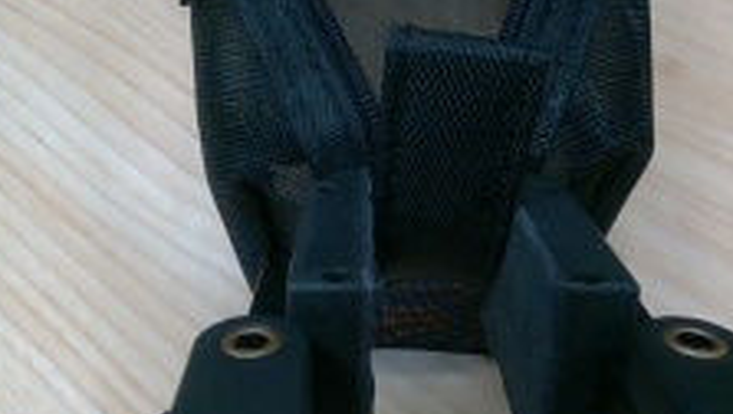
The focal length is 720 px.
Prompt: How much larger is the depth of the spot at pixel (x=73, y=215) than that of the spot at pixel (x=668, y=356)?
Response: 10.7 cm

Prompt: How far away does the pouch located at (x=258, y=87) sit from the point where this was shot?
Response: 10.1 cm

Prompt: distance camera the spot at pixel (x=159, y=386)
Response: 14.9 cm

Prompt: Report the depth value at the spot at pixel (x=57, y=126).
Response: 19.4 cm

